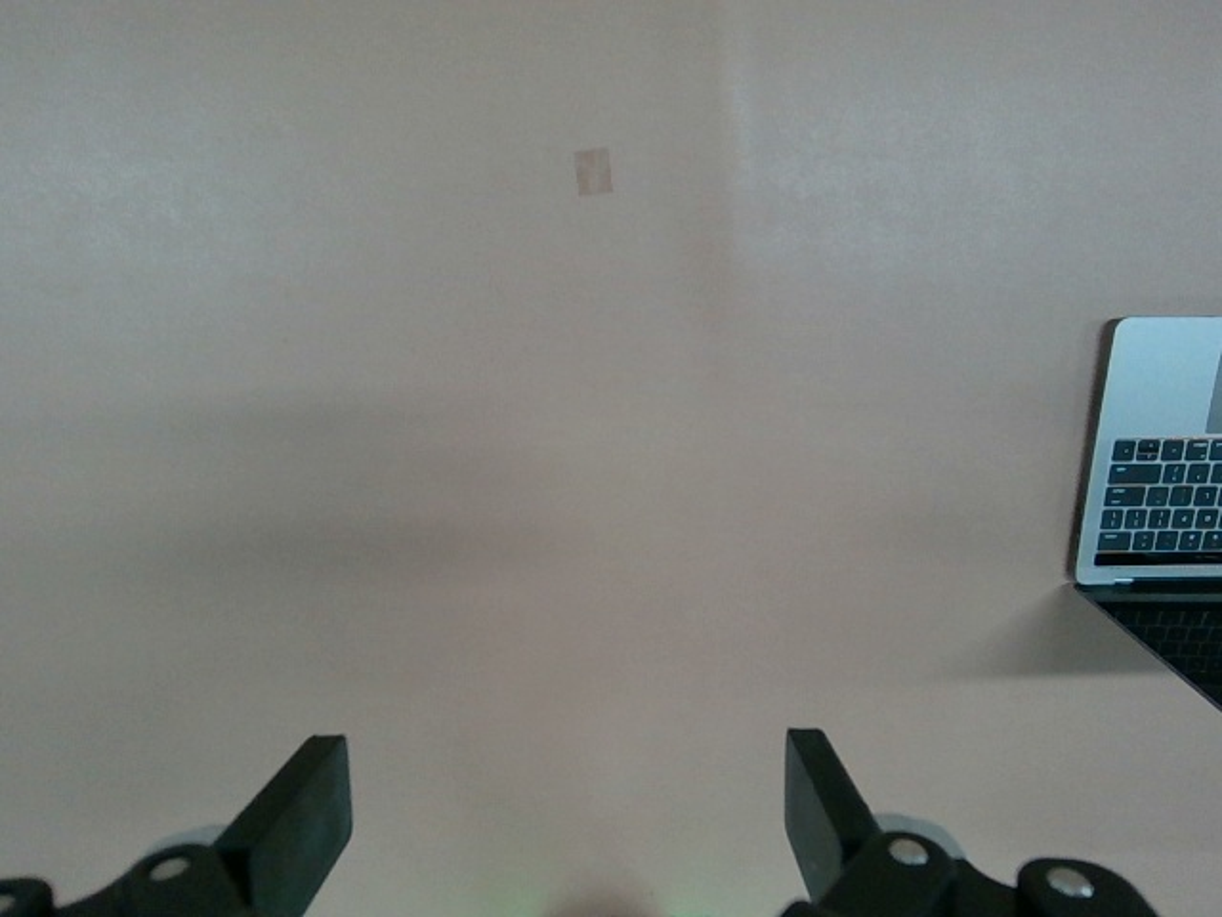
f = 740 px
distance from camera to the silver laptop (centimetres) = 58.1
